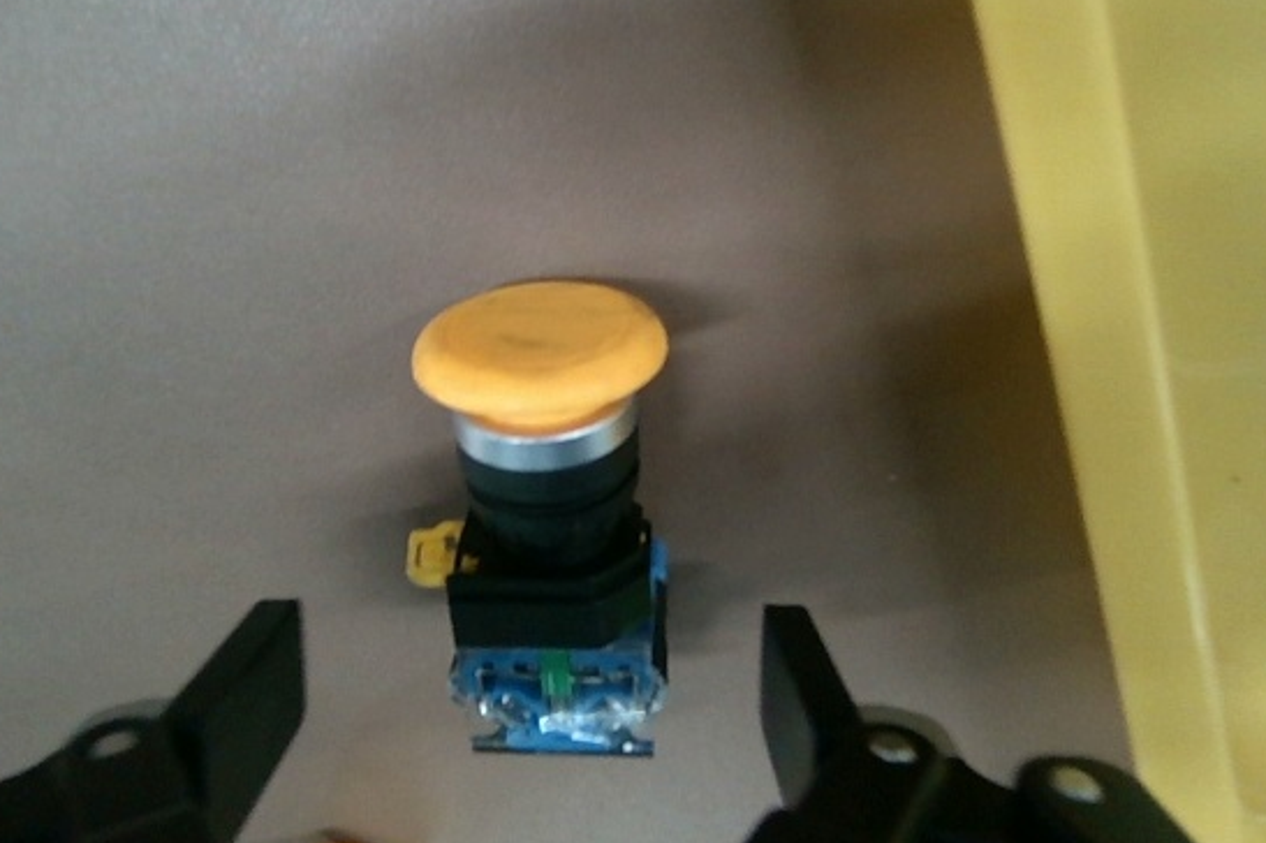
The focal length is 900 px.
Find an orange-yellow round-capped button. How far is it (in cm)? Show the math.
Position in the image: (526, 357)
Opposite edges: (413, 357), (665, 357)
Size in pixels = 665 - 413 = 252 px
True size ≈ 3.9 cm
Depth = focal length · true size / size in pixels = 900 · 3.9 / 252 = 13.9 cm
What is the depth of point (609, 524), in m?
0.146
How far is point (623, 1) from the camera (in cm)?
13.8
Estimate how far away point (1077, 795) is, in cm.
9.7
